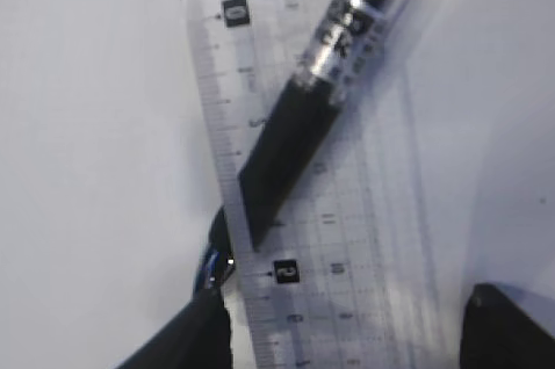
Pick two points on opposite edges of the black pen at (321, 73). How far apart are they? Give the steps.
Physical size ≈ 1.1 cm
Opposite edges: (301, 62), (354, 91)
Size in pixels = sqrt((354 - 301)^2 + (91 - 62)^2) = 60 px
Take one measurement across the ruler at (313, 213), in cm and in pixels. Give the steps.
Physical size ≈ 3.9 cm
Opposite edges: (230, 231), (419, 192)
Size in pixels = sqrt((419 - 230)^2 + (231 - 192)^2) = 193 px
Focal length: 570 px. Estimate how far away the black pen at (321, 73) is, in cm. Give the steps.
Distance = focal length * physical size / size in pixels = 570 * 1.1 / 60 = 10.4 cm
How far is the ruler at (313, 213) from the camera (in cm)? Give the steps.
Distance = focal length * physical size / size in pixels = 570 * 3.9 / 193 = 11.5 cm
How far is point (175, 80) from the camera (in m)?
0.123
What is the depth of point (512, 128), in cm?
11.1
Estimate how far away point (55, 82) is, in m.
0.129
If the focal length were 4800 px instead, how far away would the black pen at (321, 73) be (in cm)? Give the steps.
Distance = focal length * physical size / size in pixels = 4800 * 1.1 / 60 = 88.0 cm
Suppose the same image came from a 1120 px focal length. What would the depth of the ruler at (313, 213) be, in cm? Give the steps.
Distance = focal length * physical size / size in pixels = 1120 * 3.9 / 193 = 22.6 cm
